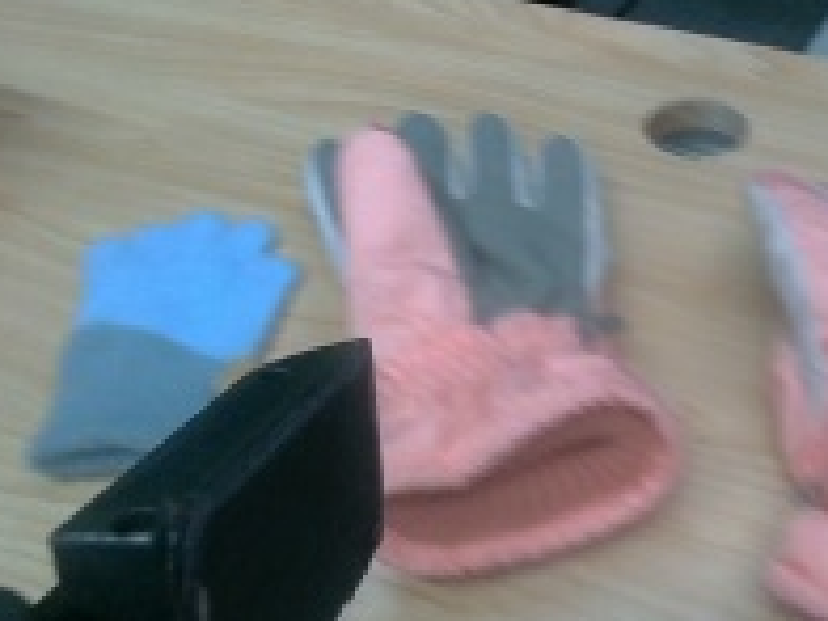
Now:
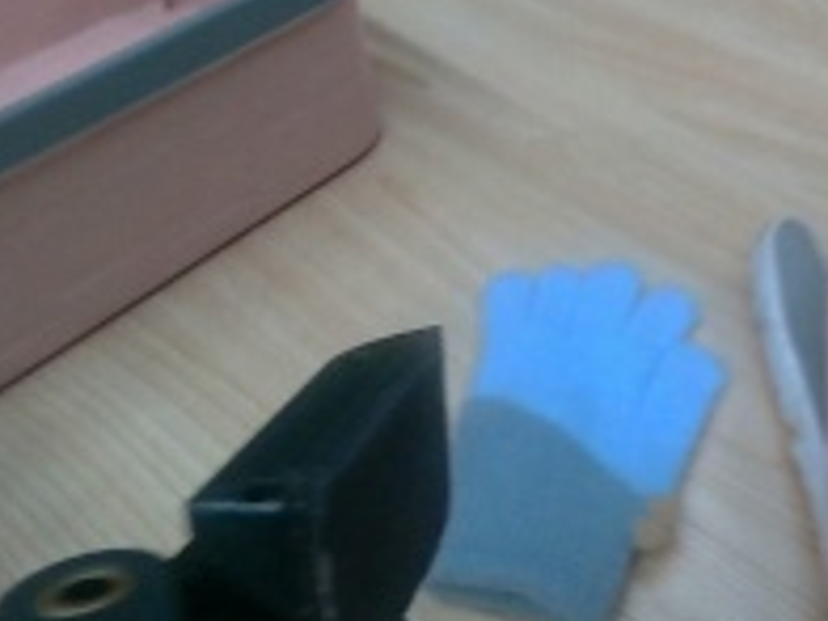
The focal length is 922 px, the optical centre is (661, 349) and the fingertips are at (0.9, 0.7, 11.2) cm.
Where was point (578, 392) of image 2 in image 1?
[166, 305]
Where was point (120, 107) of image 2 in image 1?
out of view
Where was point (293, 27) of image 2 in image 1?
out of view
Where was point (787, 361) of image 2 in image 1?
[331, 238]
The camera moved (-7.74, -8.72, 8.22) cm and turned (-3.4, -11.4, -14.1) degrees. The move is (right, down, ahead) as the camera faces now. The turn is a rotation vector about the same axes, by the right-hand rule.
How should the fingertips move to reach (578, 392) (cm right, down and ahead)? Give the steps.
In image 1: (166, 305)
Lens distortion: small
With the camera's turn undone = (166, 305) rotated by (3.4, 11.4, 14.1) degrees = (407, 166)
Disparity in y = 166 − 392 = -226 px
Pixels from centre = 166 − 349 = -183 px
Depth = (focal length × move down − pixels from centre × move ahead) ÷ disparity = (922 × (-8.72) − (-183) × 8.22) ÷ (-226) = (-8039.84 − (-1504.26)) ÷ (-226) = -6535.58 ÷ (-226) = 28.9 cm
Right of the camera = (x − centre x) × depth ÷ focal length = (578 − 661) × 28.9 ÷ 922 = -2.6 cm
Down from the camera = (y − centre y) × depth ÷ focal length = (392 − 349) × 28.9 ÷ 922 = 1.3 cm
Offset = (right, down, depth) − fingertips = (-2.6, 1.3, 28.9) − (0.9, 0.7, 11.2) = (-3.5, 0.6, 17.7) cm
Would the fingertips close on that exact spot? no
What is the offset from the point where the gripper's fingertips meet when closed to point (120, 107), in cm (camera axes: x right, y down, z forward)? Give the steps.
In image 1: out of view, so can't triangulate
Estimated depth ≈ 27.7 cm
Right of the camera = (x − centre x) × depth ÷ focal length = (120 − 661) × 27.7 ÷ 922 = -16.3 cm
Down from the camera = (y − centre y) × depth ÷ focal length = (107 − 349) × 27.7 ÷ 922 = -7.3 cm
Offset = (right, down, depth) − fingertips = (-16.3, -7.3, 27.7) − (0.9, 0.7, 11.2) = (-17.2, -8.0, 16.5) cm
Would the fingertips close on that exact spot? no
